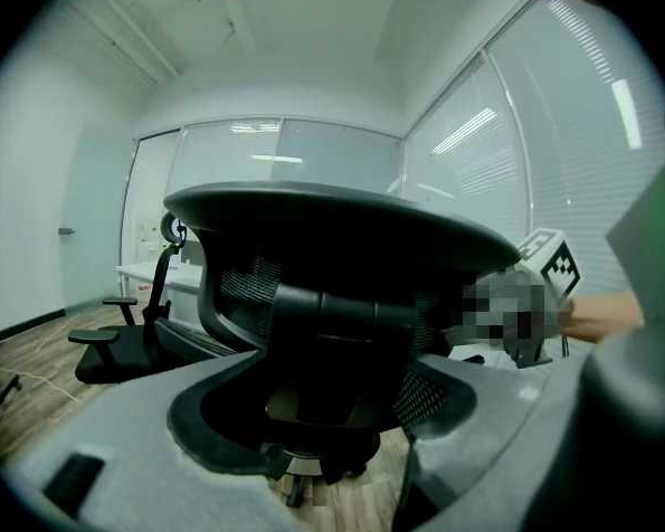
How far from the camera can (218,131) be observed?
1.363m

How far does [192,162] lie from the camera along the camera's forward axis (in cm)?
136.8

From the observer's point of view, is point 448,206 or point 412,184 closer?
point 448,206

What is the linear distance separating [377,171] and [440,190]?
30.95 inches

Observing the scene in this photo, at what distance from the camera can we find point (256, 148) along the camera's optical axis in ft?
4.708

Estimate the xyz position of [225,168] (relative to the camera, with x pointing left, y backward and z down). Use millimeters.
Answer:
(1091, -1422, -1014)

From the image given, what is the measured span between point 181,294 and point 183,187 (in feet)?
3.923

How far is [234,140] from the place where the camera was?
1398 millimetres

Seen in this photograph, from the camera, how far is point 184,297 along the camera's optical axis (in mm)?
1514

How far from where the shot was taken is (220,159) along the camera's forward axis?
1405mm

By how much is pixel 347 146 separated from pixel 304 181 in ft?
1.893

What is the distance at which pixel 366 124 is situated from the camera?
1.493 metres

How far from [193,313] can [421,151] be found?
281.4 cm

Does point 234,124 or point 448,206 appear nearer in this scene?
point 448,206

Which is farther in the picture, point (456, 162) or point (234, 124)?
point (234, 124)

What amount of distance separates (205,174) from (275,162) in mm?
782

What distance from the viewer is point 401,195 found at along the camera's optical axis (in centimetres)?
157.9

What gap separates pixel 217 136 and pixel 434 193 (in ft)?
7.197

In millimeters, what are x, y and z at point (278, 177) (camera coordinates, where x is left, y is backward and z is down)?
(513, -1487, -863)

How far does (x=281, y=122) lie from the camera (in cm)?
142.6

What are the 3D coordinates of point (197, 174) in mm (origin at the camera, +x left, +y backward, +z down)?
(1436, -1391, -989)
